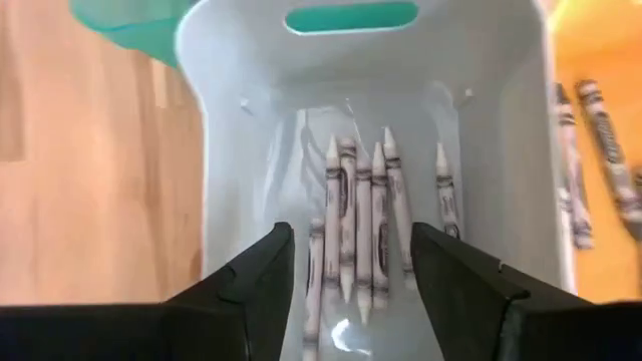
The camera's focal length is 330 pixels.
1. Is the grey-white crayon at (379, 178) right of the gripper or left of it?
right
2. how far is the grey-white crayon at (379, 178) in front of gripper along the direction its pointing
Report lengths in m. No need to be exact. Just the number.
0.08
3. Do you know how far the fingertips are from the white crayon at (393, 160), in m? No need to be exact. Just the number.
0.09
